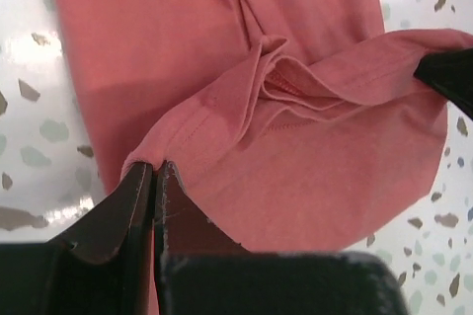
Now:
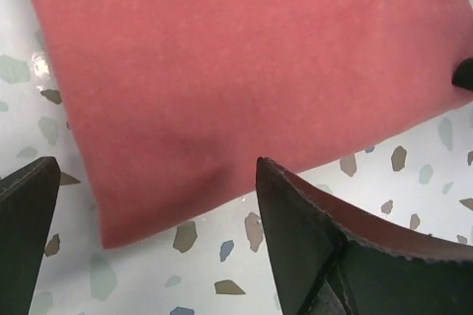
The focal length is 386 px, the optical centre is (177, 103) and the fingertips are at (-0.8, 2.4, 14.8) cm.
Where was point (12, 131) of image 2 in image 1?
[54, 181]
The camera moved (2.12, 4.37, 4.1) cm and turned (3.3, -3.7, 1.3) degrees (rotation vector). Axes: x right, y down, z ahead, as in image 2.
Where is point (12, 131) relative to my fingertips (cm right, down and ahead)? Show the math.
Same point in image 1: (54, 181)
Lens distortion: small
Without the rotation = (54, 181) rotated by (-3.3, 3.7, -1.3) degrees = (82, 205)
Parallax in y = 205 - 131 = 74 px
Pixels from centre = 205 - 103 = 102 px
Depth = (focal length × move down - pixels from centre × move ahead) / parallax = (386 × 4.37 - 102 × 4.1) / 74 = (1686.82 - 418.2) / 74 = 1268.62 / 74 = 17.1 cm
Right of the camera = (x - centre x) × depth / focal length = (12 - 177) × 17.1 / 386 = -7.3 cm
Down from the camera = (y - centre y) × depth / focal length = (131 - 103) × 17.1 / 386 = 1.2 cm
From the fingertips = (right, down, depth) - fingertips = (-7.3, 1.2, 17.1) - (-0.8, 2.4, 14.8) = (-6.5, -1.2, 2.3) cm
Between the fingers? no
